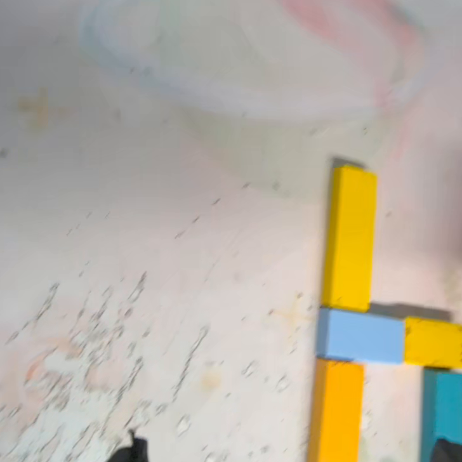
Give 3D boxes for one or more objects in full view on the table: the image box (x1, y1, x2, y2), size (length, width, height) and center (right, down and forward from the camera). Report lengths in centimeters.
1. light blue block: [316, 308, 404, 364]; [5.8, 2.9, 1.6]; [8.4, 6.4, 28.1] cm
2. yellow block: [320, 166, 376, 312]; [8.8, 3.2, 1.5]; [7.9, 0.4, 28.6] cm

